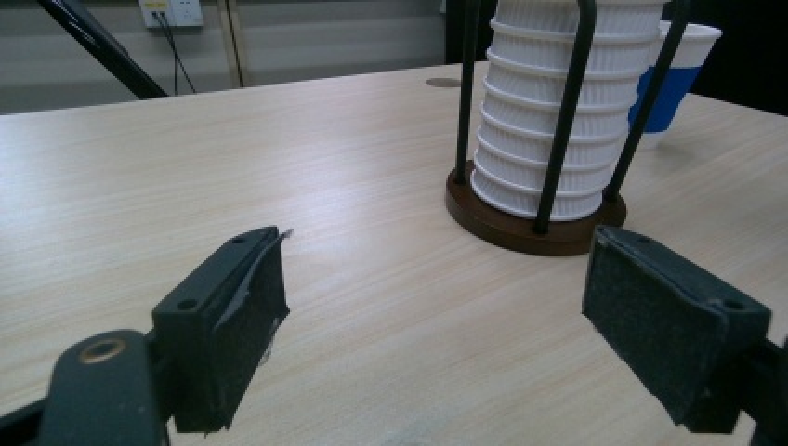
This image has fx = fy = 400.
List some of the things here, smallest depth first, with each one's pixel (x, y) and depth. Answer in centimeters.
white paper cup stack: [530, 51]; 18.4 cm
blue and white cup: [697, 39]; 27.9 cm

